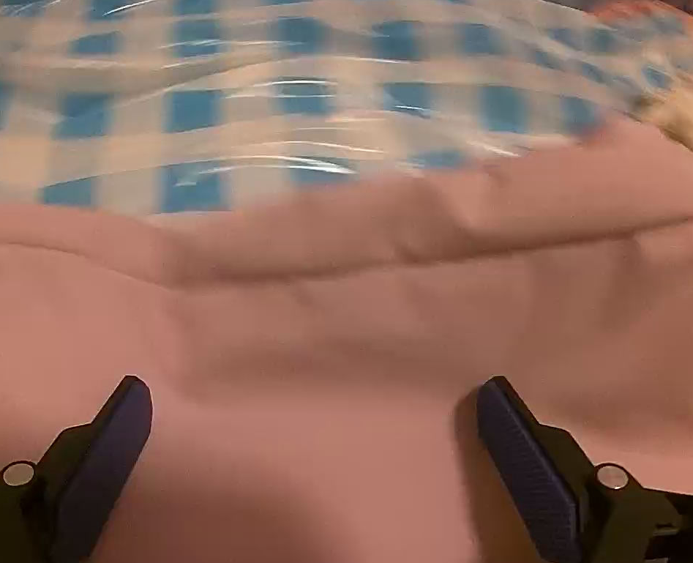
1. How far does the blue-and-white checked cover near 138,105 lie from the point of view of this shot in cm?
37.9 cm
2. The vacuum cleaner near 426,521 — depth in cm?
Not in this picture
